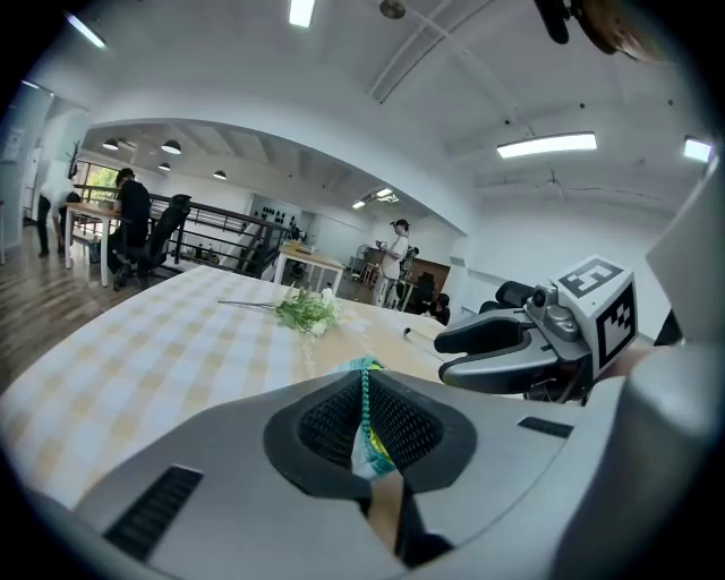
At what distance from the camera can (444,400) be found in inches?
2.37

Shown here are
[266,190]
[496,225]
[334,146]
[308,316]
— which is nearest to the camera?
[308,316]

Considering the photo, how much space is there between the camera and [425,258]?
4.52 meters

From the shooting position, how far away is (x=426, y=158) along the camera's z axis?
260.2cm

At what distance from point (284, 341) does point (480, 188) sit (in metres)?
4.57

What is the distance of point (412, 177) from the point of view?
265.2 centimetres

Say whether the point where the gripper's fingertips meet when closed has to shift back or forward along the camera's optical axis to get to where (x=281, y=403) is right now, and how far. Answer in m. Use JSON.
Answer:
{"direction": "back", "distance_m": 0.050}

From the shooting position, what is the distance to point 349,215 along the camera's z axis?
5251 millimetres

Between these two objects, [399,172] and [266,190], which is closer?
[399,172]

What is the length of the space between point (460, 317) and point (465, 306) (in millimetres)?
257

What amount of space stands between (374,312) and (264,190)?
5.62 m

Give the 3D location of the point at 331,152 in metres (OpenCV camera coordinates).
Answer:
(-0.451, -2.029, 2.124)

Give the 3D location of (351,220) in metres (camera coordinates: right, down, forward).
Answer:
(-0.324, -2.218, 5.301)

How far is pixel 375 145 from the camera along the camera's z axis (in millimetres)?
2279

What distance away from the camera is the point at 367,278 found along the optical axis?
5.33 meters

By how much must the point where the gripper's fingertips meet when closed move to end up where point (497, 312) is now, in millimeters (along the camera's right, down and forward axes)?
(147, -27, 54)

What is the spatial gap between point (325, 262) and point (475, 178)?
3798mm

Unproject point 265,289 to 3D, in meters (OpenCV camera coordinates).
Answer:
(-0.343, 0.002, 0.564)

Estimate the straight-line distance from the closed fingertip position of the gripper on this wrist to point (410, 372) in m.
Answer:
0.33

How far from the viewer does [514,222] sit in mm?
2632

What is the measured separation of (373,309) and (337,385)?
692mm

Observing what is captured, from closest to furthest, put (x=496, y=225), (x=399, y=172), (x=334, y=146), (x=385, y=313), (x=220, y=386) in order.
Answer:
(x=220, y=386), (x=385, y=313), (x=334, y=146), (x=399, y=172), (x=496, y=225)

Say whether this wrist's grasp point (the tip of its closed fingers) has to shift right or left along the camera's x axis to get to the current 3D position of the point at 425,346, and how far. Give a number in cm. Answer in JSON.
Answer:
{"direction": "right", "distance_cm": 20.0}

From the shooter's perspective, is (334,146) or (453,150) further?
(453,150)

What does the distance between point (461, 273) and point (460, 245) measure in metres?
0.70

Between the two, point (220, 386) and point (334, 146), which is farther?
point (334, 146)

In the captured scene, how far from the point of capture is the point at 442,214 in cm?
306.5
